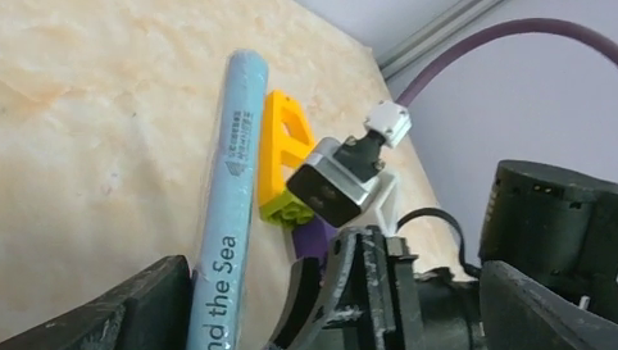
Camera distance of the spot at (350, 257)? Estimated at 244 mm.
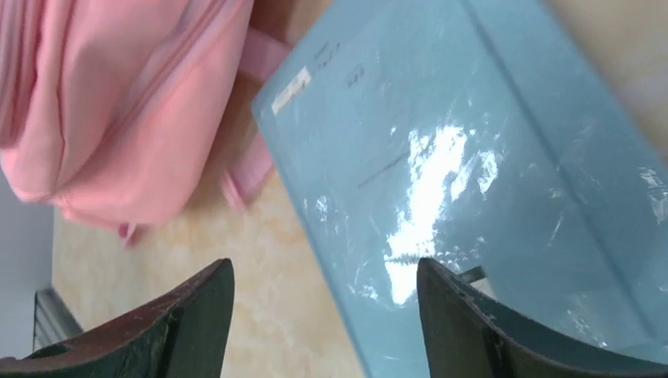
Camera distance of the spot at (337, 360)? Estimated at 231 mm.
